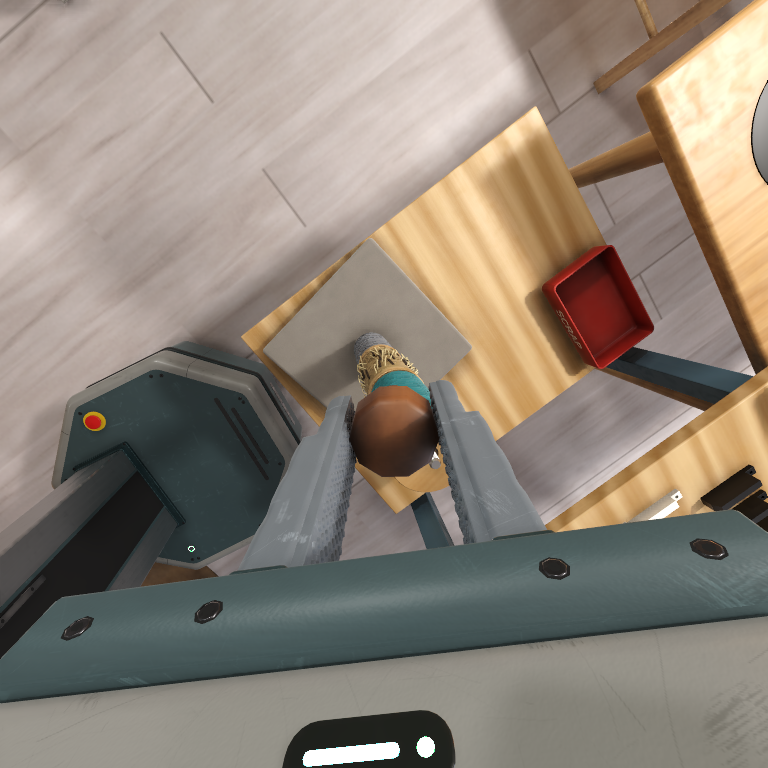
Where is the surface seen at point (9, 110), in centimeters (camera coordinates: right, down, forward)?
(-90.9, -66.4, 99.1)

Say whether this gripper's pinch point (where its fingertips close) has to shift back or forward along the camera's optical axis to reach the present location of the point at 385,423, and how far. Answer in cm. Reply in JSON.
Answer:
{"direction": "back", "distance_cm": 4.0}

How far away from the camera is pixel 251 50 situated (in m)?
1.024

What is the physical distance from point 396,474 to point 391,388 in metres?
0.038

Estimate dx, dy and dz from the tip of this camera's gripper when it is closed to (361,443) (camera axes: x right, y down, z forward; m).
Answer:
(-0.014, 0.012, -0.035)

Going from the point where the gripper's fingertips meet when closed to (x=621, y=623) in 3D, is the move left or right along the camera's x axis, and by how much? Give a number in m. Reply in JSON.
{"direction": "right", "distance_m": 0.028}

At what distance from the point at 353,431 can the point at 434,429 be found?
0.035 m

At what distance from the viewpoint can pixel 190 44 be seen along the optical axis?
3.295 ft

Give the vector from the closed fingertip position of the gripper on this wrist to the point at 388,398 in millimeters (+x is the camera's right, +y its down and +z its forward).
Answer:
(-3, -7, -37)

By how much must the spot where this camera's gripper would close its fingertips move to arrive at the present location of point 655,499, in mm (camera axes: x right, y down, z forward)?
(364, 143, 347)

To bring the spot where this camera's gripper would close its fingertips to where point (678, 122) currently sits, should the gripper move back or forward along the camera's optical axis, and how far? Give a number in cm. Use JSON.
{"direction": "forward", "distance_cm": 27.9}

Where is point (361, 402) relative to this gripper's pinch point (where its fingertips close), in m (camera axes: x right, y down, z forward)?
(-0.015, -0.005, -0.025)

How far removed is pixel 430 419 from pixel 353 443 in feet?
0.113

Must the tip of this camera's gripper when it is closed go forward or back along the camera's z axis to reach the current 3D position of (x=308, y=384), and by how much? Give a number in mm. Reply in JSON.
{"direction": "forward", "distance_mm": 466}

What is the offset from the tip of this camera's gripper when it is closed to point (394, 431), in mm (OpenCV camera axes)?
(-1, 6, -40)

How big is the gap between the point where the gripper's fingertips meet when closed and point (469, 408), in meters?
0.571

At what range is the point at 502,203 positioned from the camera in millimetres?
669

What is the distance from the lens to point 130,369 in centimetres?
94.3

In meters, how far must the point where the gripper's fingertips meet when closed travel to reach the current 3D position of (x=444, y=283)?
0.525

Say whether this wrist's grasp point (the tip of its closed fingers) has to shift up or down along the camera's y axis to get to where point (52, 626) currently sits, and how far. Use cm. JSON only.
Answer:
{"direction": "down", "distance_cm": 3.0}
